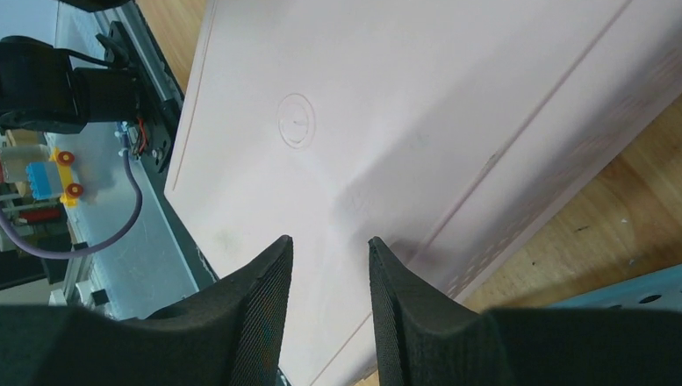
Distance between pixel x=403, y=107 and pixel x=197, y=167 please
1. 15.9 centimetres
2. 8.6 centimetres
=> 1
Measure pixel x=531, y=47 to pixel x=339, y=268, straight line.
1. 6.7 centimetres
2. 11.7 centimetres
3. 35.5 centimetres
4. 20.3 centimetres
=> 2
What's the range from the camera to pixel x=166, y=218?
1. 28.3 centimetres
2. 48.6 centimetres
=> 2
Pixel x=403, y=107 or pixel x=339, y=268, which one's closer?
1. pixel x=403, y=107
2. pixel x=339, y=268
=> 1
